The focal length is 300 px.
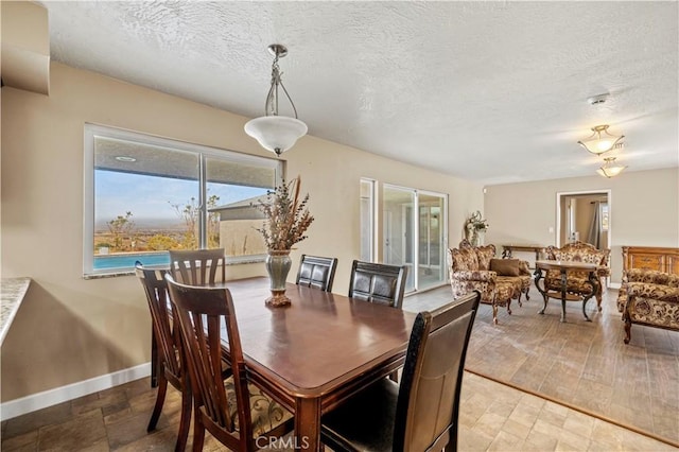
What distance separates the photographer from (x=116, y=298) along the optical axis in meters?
2.41

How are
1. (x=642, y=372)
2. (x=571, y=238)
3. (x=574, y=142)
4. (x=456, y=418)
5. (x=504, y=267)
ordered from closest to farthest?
(x=456, y=418) → (x=642, y=372) → (x=574, y=142) → (x=504, y=267) → (x=571, y=238)

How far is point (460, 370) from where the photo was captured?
130cm

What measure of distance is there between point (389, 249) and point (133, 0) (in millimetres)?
4535

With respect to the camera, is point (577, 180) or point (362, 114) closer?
point (362, 114)

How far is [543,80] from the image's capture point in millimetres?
2316

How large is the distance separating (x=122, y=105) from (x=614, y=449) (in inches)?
161

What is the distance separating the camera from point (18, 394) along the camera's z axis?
6.64 ft

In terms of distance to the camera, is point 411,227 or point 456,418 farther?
point 411,227

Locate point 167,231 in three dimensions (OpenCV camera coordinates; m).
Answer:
(-1.58, 0.05, 2.75)

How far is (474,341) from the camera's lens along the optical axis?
11.1ft

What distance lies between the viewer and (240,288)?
2541mm

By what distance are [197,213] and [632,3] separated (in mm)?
3354

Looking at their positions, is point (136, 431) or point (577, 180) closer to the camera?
point (136, 431)

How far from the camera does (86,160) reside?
230cm

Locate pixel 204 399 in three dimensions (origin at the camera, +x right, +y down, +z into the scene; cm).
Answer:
(-59, 76, 132)

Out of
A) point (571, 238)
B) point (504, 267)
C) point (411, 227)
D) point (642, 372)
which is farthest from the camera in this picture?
point (571, 238)

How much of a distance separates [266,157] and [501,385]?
10.2 feet

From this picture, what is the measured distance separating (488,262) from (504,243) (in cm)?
318

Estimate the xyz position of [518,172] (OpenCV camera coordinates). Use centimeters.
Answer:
(366, -110, 613)

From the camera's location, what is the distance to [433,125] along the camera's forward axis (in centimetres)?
341

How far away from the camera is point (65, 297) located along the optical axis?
220 centimetres

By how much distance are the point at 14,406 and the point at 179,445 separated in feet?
4.55
